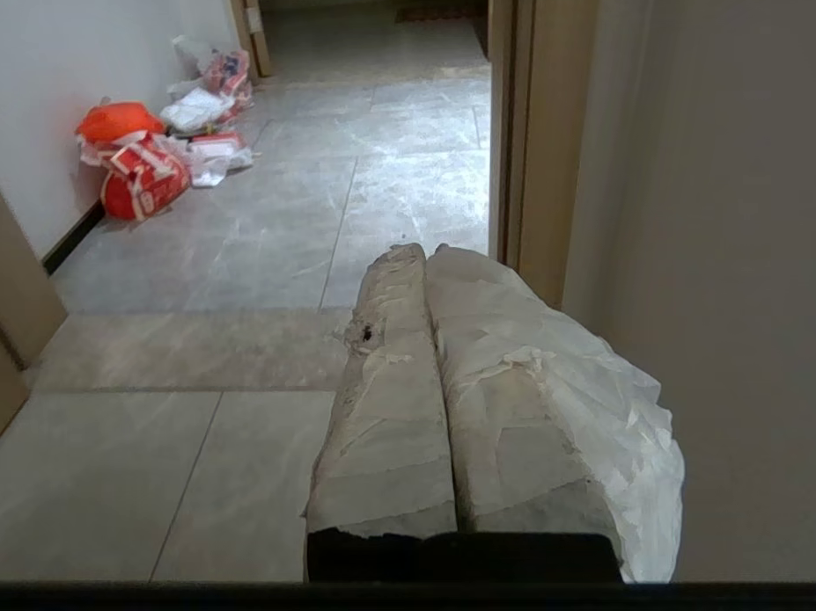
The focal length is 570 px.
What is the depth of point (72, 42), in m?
1.626
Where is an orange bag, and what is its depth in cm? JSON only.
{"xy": [113, 120], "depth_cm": 154.7}
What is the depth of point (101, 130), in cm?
154.6
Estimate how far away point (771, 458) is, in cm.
45.7
